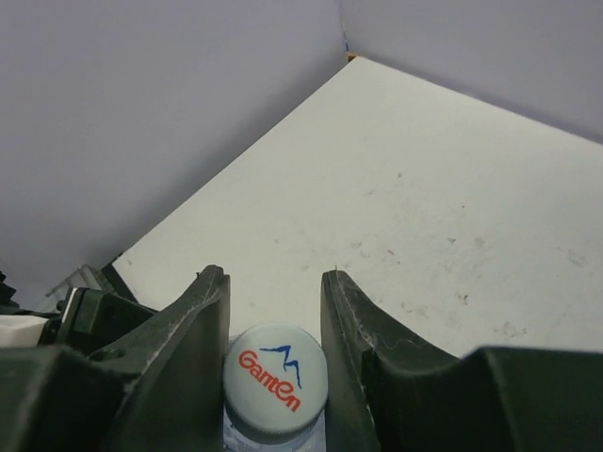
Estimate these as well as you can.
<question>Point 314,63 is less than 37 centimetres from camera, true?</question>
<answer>no</answer>
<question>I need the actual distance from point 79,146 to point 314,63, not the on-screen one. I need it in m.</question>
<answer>0.531 metres</answer>
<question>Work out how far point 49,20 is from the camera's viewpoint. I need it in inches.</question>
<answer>21.5 inches</answer>
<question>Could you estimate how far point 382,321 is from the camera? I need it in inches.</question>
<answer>3.7 inches</answer>
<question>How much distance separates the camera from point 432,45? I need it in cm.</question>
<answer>77.5 centimetres</answer>
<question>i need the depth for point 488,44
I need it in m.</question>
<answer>0.689 metres</answer>
